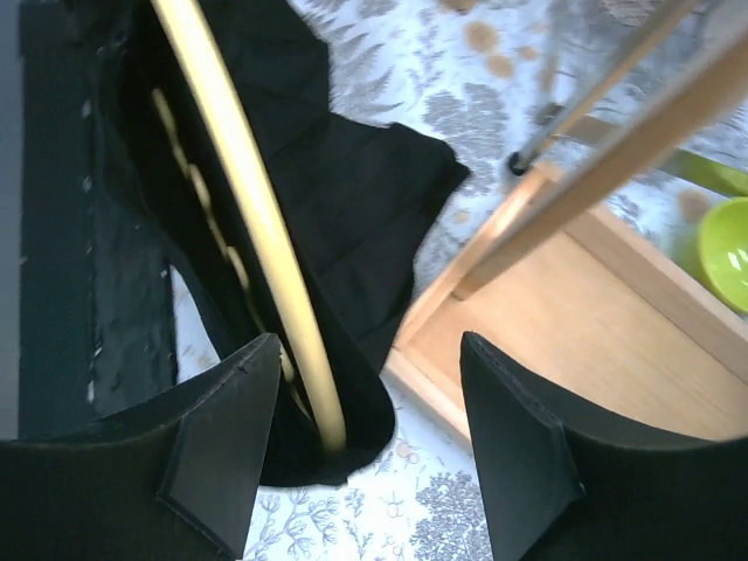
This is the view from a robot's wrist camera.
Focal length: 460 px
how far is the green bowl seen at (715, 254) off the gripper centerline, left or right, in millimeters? right 324 millimeters
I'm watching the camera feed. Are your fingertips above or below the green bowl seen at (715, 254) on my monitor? below
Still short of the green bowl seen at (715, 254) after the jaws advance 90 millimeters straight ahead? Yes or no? yes
